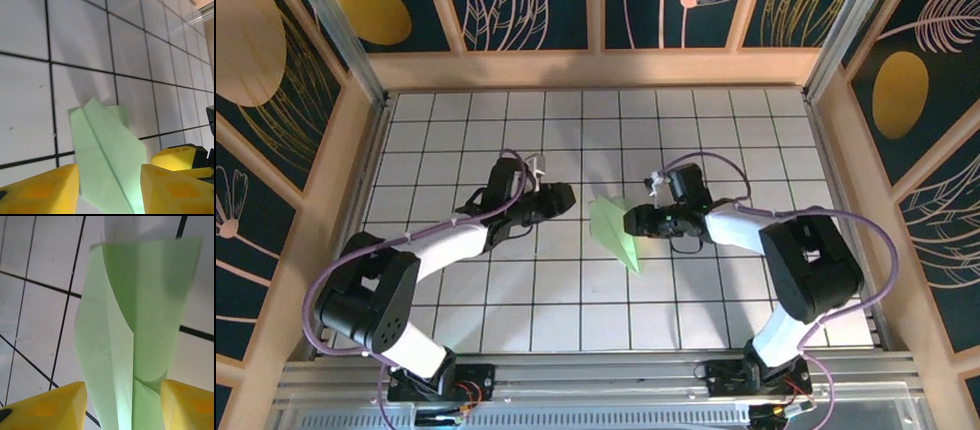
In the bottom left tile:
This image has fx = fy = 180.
Query: Depth to the paper plane near (123, 340), please.
Result: 13.7 cm
